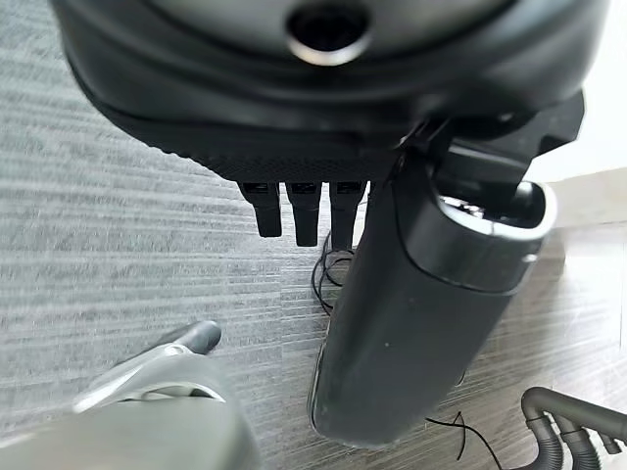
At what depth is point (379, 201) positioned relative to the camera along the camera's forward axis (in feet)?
0.227

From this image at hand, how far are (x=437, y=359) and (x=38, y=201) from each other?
2.090 feet

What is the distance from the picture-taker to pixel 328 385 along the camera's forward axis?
82 mm

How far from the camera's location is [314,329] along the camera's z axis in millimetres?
656

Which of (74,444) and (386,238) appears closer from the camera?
(386,238)

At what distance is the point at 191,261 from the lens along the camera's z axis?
0.551 m

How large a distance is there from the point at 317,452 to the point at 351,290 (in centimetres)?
73.3

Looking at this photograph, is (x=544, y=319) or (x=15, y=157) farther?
(x=544, y=319)

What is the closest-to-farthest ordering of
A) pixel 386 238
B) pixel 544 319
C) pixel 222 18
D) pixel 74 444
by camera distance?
pixel 222 18
pixel 386 238
pixel 74 444
pixel 544 319

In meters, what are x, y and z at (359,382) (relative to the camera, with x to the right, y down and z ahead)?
(0.008, 0.034, 0.076)

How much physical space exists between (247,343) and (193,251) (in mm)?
207

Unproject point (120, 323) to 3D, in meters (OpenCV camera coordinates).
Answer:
(-0.361, 0.132, 0.518)

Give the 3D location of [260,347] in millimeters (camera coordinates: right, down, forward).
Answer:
(-137, 201, 600)

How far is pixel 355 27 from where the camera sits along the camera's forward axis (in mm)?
41

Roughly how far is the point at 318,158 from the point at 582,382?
1.706 m

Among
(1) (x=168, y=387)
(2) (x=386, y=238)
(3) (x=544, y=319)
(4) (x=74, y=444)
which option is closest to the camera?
(2) (x=386, y=238)

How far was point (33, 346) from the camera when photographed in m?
0.473

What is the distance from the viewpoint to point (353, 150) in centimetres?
6.0

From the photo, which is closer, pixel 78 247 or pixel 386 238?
pixel 386 238

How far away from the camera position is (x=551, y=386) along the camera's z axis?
3.702ft

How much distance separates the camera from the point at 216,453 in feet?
0.582

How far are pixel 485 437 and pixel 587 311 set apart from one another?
29.03 inches

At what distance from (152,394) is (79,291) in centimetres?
39.4
